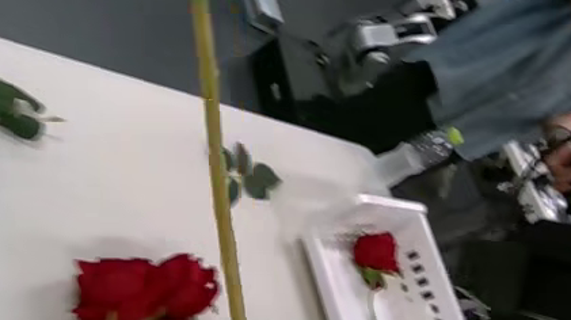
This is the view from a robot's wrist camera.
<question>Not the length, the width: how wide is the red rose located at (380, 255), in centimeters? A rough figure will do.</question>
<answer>7 cm wide.</answer>
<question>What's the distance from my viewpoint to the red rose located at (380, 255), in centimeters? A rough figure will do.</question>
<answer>Its depth is about 88 cm.</answer>
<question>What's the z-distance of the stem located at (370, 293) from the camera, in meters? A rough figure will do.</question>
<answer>0.92 m.</answer>
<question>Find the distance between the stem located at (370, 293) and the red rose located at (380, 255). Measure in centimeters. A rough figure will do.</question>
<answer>approx 8 cm</answer>
